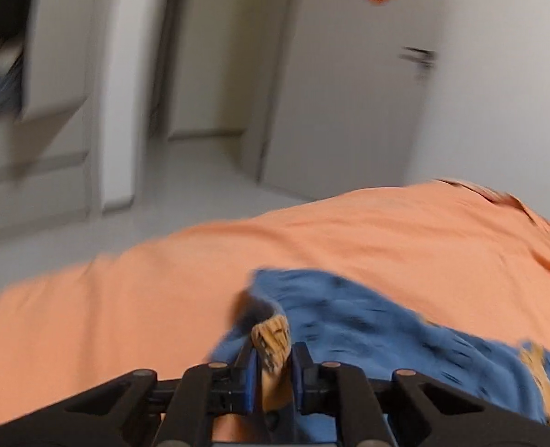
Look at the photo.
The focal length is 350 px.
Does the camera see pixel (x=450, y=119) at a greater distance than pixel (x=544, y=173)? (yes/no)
Yes.

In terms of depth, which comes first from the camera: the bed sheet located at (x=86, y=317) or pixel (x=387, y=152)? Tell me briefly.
The bed sheet located at (x=86, y=317), I think.

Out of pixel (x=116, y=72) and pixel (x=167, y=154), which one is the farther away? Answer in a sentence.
It's pixel (x=167, y=154).

